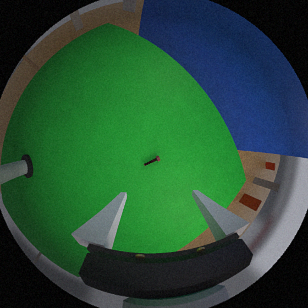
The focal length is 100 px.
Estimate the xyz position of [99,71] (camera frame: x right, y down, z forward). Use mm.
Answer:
(-160, -245, 199)

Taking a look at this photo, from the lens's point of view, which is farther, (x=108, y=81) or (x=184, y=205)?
(x=184, y=205)

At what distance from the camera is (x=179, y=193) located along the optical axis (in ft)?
0.909

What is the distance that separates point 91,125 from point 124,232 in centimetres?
34.5

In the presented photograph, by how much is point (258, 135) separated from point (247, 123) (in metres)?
0.090

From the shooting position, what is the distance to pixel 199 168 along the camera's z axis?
11.08 inches

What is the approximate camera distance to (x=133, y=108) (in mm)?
232

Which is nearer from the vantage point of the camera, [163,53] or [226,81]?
[163,53]

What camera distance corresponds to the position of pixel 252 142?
404mm

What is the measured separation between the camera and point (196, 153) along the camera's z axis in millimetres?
275

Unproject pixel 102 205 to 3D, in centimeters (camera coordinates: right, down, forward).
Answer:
(-14.7, 14.7, 23.8)

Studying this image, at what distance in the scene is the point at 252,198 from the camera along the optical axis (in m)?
1.065

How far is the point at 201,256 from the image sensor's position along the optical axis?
0.093ft

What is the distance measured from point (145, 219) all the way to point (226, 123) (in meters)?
0.675

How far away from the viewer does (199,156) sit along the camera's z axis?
278mm

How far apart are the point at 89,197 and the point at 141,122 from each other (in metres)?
0.249
